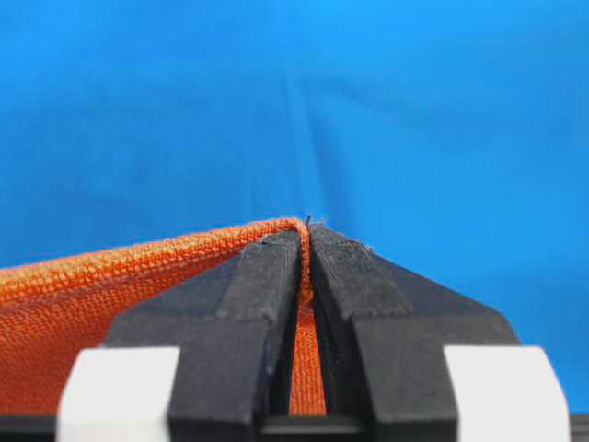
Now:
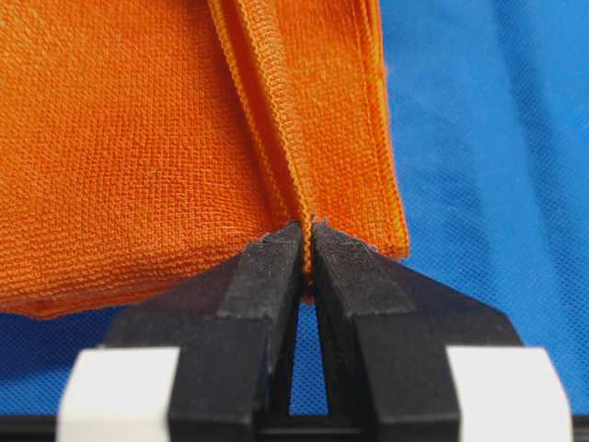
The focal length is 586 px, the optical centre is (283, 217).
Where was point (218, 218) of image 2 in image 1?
out of view
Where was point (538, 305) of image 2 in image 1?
out of view
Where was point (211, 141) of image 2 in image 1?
out of view
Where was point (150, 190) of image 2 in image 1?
out of view
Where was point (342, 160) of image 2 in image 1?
out of view
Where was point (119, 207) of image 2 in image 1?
out of view
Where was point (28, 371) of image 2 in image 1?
out of view
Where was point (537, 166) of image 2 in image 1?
out of view
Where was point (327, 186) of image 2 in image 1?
out of view
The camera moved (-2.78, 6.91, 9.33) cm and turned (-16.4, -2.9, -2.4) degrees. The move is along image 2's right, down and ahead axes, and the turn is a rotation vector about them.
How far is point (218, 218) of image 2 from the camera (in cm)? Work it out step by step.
Same point in image 1: out of view, so can't triangulate
Depth ≈ 17.1 cm
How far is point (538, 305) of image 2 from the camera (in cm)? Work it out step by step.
Same point in image 1: out of view, so can't triangulate
Depth ≈ 18.4 cm
